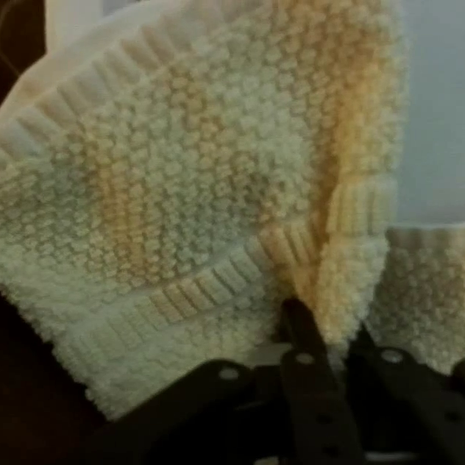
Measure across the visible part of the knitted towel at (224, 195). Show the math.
True size ≈ 13.1 cm
Opposite edges: (29, 321), (404, 80)
Size in pixels = sqrt((404 - 29)^2 + (321 - 80)^2) = 446 px
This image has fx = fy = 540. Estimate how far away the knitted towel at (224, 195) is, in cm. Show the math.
Distance = focal length * true size / size in pixels = 540 * 13.1 / 446 = 15.9 cm
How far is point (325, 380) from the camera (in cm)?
11.6
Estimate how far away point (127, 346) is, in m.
0.175
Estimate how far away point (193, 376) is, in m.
0.119
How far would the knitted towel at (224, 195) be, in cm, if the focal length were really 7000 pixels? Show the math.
Distance = focal length * true size / size in pixels = 7000 * 13.1 / 446 = 205.6 cm
